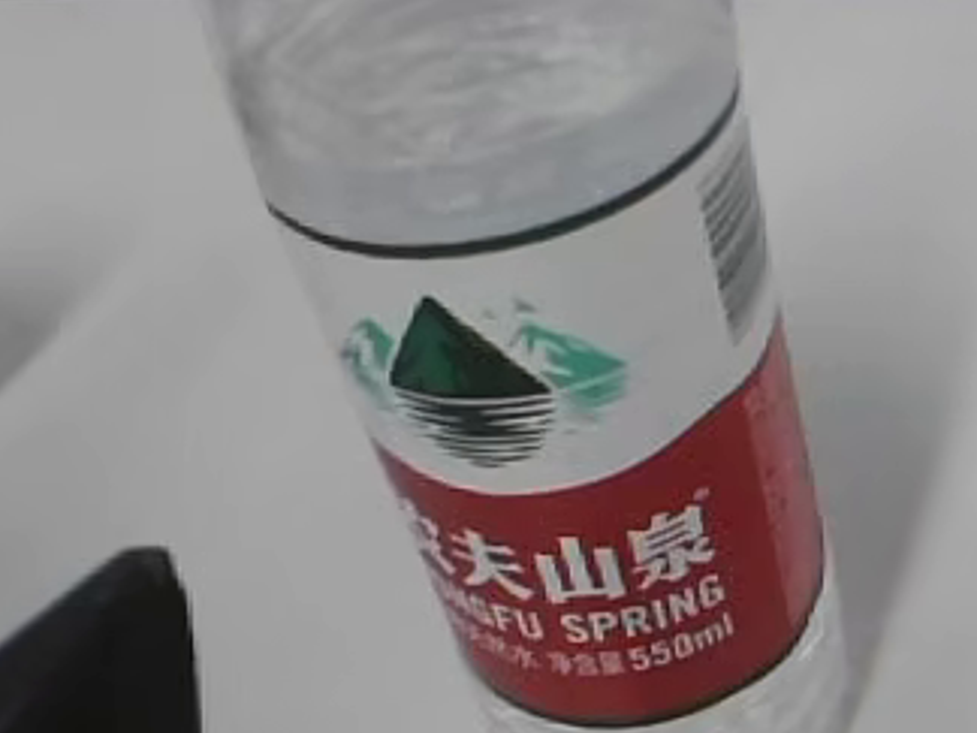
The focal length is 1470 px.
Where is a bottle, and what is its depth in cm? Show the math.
Location: (465, 7)
Endpoints: (305, 286), (747, 134)
Size in the image = sqrt((747 - 305)^2 + (286 - 134)^2) = 467 px
Real size: about 5.9 cm
Depth = focal length * real size / size in the image = 1470 * 5.9 / 467 = 18.6 cm
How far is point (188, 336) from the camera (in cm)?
40.6
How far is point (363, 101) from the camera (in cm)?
16.6
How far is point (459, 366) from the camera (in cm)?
18.1
